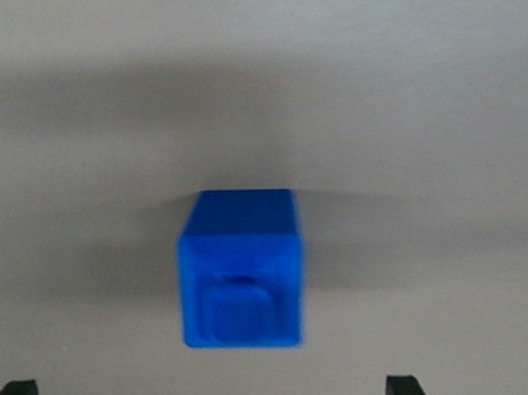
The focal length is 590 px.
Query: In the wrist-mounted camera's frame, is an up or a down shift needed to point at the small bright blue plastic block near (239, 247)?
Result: up
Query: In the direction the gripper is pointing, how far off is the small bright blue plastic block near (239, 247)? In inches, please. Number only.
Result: 2.5
